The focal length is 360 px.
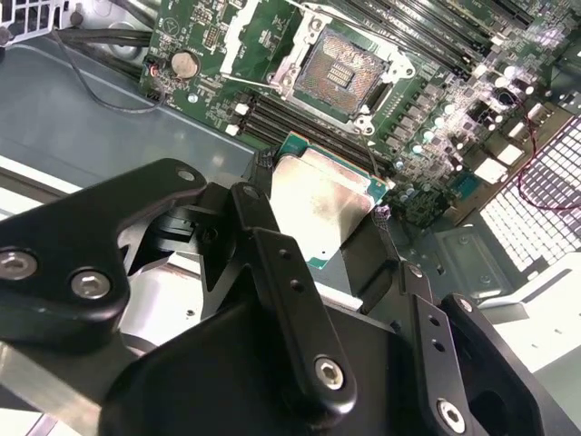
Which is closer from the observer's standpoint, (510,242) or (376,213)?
(376,213)

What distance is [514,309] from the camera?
0.782 feet

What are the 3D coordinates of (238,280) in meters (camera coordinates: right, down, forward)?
(-0.013, 0.017, 0.094)

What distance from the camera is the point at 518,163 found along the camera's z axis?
0.30m

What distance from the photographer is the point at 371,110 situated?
0.30 metres

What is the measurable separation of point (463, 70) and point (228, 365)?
290 millimetres

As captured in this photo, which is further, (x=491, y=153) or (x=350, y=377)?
(x=491, y=153)

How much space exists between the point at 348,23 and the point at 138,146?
0.555 ft

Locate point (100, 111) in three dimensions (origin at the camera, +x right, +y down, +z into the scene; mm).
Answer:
(-136, -75, 258)

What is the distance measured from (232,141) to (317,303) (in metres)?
0.26

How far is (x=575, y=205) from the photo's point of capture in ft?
0.79

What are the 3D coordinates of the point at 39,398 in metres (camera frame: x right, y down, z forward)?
(-0.042, 0.031, 0.059)

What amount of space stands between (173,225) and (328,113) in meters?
0.23

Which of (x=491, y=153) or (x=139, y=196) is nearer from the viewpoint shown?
(x=139, y=196)

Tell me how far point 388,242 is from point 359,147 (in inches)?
7.62

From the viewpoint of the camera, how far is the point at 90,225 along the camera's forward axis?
0.07 meters

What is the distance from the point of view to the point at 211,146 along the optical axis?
29.5cm

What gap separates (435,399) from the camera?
0.226ft

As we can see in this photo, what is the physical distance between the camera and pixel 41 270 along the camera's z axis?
0.06m

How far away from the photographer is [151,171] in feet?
0.33

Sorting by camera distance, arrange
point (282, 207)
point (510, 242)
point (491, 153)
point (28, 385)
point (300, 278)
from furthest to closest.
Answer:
point (491, 153) > point (510, 242) > point (282, 207) > point (300, 278) > point (28, 385)

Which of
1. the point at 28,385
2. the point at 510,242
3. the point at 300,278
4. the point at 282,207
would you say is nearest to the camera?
the point at 28,385

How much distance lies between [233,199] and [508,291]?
22.8cm
